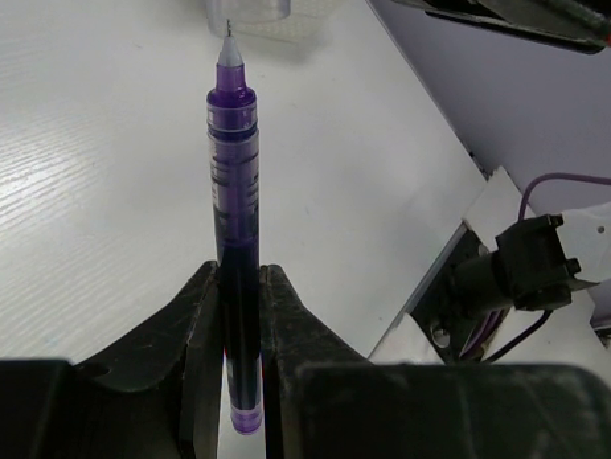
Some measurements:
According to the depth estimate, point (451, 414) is 33 mm from the camera.
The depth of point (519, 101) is 770 mm.
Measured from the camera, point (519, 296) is 534 mm away.
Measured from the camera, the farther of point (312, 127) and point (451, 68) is point (451, 68).
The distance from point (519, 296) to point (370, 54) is 375 mm.
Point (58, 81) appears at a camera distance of 374 mm.
